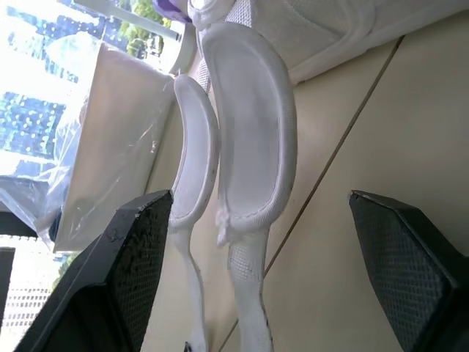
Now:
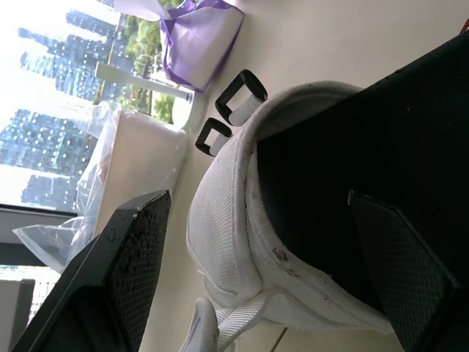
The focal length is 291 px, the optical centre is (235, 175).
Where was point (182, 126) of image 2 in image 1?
[170, 67]
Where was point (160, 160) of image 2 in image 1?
[146, 102]
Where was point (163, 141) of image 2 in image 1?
[148, 82]
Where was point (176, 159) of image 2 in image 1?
[163, 104]
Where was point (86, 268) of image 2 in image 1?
on the gripper
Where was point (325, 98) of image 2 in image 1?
out of view
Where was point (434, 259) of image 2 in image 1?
on the gripper
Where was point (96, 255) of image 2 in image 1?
on the gripper
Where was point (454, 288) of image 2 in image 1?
on the gripper
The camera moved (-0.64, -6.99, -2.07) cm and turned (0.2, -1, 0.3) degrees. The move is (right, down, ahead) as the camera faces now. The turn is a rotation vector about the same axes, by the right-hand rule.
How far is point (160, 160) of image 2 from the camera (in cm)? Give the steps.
Same point in image 1: (146, 102)
Lens distortion: small
With the camera's turn undone = (146, 102) rotated by (-0.2, 1, -0.3) degrees = (151, 104)
Parallax in y = 104 − 160 = -56 px
Pixels from centre = 104 − 175 = -71 px
Depth = (focal length × move down − pixels from centre × move ahead) / parallax = (291 × (-6.99) − (-71) × (-2.07)) / (-56) = (-2034.09 − 146.97) / (-56) = -2181.06 / (-56) = 38.9 cm
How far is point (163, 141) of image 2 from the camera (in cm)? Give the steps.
Same point in image 1: (148, 82)
Lens distortion: small
With the camera's turn undone = (148, 82) rotated by (-0.2, 1, -0.3) degrees = (153, 84)
Parallax in y = 84 − 141 = -57 px
Pixels from centre = 84 − 175 = -91 px
Depth = (focal length × move down − pixels from centre × move ahead) / parallax = (291 × (-6.99) − (-91) × (-2.07)) / (-57) = (-2034.09 − 188.37) / (-57) = -2222.46 / (-57) = 39.0 cm
